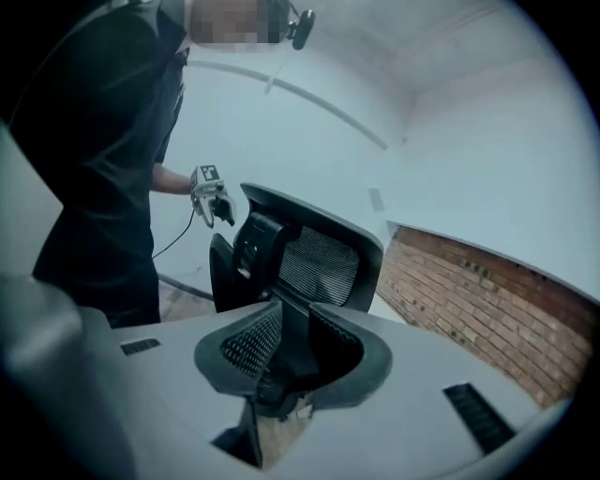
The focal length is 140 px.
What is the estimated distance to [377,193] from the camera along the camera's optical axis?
1216 millimetres

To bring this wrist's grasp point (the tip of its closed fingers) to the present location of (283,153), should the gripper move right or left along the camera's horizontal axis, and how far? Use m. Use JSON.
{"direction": "left", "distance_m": 0.111}

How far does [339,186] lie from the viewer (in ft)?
4.029

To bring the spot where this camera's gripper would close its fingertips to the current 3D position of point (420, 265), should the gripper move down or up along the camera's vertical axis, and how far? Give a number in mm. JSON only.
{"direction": "down", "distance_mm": 188}

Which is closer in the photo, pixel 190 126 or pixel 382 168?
pixel 190 126

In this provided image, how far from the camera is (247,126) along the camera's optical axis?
972mm

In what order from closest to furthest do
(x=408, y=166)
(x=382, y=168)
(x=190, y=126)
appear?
(x=190, y=126) → (x=408, y=166) → (x=382, y=168)

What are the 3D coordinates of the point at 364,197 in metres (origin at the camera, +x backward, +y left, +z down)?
(-1.291, -0.647, -0.366)

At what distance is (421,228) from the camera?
0.880 m

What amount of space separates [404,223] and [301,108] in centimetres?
134.0

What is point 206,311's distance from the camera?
1103 millimetres

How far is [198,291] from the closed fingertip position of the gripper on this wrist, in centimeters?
151.4

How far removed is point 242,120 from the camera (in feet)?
3.112

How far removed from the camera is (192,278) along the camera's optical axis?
113.2cm

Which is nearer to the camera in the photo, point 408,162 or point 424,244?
point 424,244

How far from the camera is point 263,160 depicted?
1066 millimetres

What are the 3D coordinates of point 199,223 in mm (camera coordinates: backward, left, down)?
(-1048, 823, -93)

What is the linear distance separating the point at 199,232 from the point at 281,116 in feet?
3.954

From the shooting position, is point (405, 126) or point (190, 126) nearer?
point (190, 126)

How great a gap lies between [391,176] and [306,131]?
980 millimetres

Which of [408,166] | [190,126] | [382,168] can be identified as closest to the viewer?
[190,126]

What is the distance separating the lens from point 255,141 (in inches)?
39.97

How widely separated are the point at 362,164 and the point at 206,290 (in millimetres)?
1925

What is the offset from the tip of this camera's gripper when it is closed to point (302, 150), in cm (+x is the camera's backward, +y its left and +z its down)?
(-99.9, -4.5, -77.0)

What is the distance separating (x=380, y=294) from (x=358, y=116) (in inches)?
66.71

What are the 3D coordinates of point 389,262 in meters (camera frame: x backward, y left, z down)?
(-1.185, -0.857, 0.264)

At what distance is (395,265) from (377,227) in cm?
39.7
